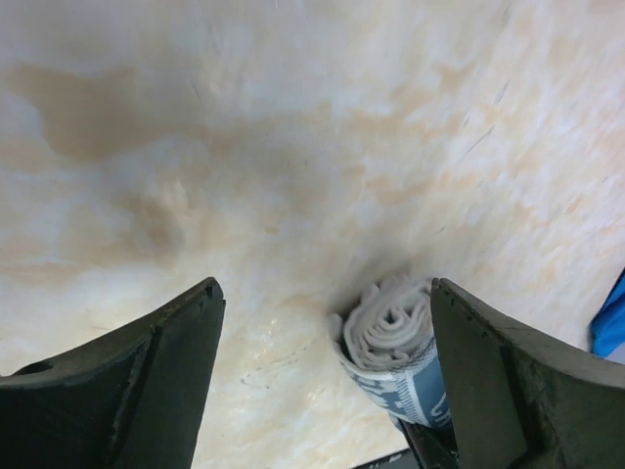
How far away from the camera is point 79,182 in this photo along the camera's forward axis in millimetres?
130

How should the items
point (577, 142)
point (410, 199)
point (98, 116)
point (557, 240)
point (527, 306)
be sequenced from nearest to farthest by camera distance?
point (98, 116), point (410, 199), point (577, 142), point (557, 240), point (527, 306)

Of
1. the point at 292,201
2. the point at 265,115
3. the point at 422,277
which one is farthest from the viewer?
the point at 422,277

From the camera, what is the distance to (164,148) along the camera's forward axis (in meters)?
0.14

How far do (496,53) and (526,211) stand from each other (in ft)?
0.45

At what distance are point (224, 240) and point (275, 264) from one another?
0.03 meters

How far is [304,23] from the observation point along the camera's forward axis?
0.466ft

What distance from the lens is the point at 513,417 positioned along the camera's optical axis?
83 mm

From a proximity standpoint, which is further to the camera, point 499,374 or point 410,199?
point 410,199

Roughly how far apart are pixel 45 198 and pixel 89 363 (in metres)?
0.07

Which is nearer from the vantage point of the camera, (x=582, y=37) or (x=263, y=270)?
(x=263, y=270)

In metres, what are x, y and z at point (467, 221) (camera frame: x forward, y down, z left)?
(0.260, -0.008, -0.096)

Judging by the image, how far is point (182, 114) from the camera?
0.447 ft

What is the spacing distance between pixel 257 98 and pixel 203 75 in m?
0.02

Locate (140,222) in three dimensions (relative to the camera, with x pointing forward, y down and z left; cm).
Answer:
(14.7, -0.4, 5.9)

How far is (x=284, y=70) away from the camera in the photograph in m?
0.15

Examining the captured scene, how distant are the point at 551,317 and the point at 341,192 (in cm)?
38.1

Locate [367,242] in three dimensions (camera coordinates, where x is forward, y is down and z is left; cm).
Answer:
(21.8, 0.4, -2.8)

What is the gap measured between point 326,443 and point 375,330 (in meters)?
0.14

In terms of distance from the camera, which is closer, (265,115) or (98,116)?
(98,116)

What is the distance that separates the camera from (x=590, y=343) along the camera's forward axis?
62.4 cm

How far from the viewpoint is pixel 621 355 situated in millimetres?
700

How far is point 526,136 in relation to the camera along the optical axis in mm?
247
